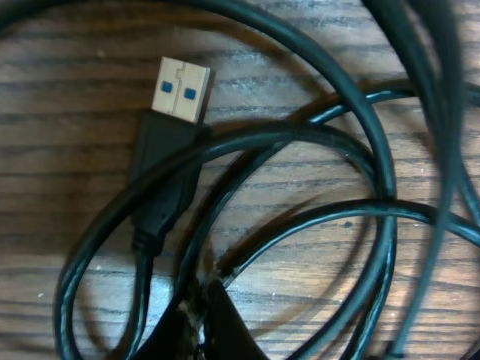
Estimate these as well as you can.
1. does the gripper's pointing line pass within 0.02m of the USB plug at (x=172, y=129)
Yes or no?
no
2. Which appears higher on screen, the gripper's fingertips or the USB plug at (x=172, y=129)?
the USB plug at (x=172, y=129)
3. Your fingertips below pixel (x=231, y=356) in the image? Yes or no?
no
